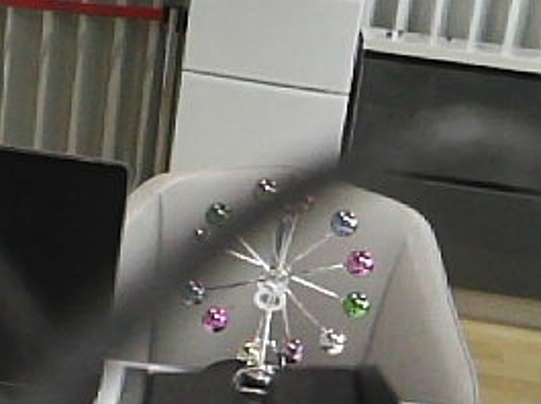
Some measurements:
How far does the camera sit from the surface at <264, 98>?
(1) 132.0in (2) 72.6in
1
Is the distance from the camera to the surface at <368, 349> smaller than the distance from the camera to the surface at <333, 307>?
(1) No (2) Yes
1
What's nearer the camera in this picture, the surface at <441, 280> or the surface at <337, 319>?
(1) the surface at <337, 319> (2) the surface at <441, 280>
1
What is the distance between the camera and the surface at <350, 370>?
(1) 4.6in (2) 2.4in
1
